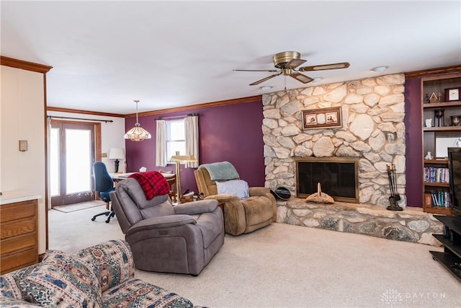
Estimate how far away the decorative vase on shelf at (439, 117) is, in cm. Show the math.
Edges: (439, 108), (439, 127)
True size ≈ 25.3 cm
Apparent size = 127 − 108 = 19 px
Focal length ≈ 270 px
Distance from the camera = focal length × true size ÷ apparent size = 270 × 25.3 ÷ 19 = 359.5 cm
